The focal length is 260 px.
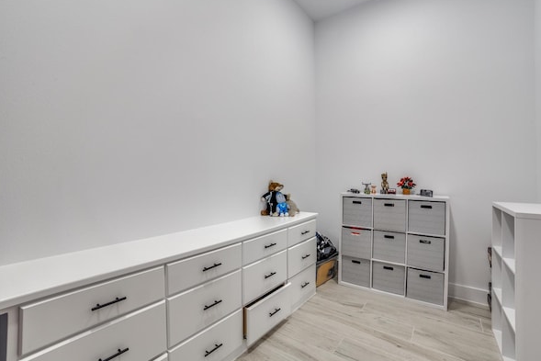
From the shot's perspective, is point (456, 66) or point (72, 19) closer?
point (72, 19)

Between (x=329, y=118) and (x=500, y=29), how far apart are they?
1689mm

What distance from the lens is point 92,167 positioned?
4.58ft

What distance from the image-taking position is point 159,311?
1236mm

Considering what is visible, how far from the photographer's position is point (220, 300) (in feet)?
5.03

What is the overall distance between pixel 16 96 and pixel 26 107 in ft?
0.17

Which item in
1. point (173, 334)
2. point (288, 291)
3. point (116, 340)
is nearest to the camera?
point (116, 340)

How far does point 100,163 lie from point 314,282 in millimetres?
2072

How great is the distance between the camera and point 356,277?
2.70m

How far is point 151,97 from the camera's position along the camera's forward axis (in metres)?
1.65

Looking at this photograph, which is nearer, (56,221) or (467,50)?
(56,221)

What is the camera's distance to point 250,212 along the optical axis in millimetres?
2414

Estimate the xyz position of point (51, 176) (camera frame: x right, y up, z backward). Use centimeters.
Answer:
(-106, 2, -127)

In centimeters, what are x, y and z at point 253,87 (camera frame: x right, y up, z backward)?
(-15, 87, -245)

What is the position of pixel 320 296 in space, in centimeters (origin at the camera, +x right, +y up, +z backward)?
(48, -112, -252)

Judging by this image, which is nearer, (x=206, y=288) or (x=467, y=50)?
(x=206, y=288)

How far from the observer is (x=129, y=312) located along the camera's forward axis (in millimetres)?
1138

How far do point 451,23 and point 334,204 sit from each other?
2.14m

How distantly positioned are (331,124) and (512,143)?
171cm

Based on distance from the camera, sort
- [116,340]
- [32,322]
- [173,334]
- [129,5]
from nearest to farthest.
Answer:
[32,322] < [116,340] < [173,334] < [129,5]

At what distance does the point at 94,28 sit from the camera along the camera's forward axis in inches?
55.3

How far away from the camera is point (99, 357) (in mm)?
1046

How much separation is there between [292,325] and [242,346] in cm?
49
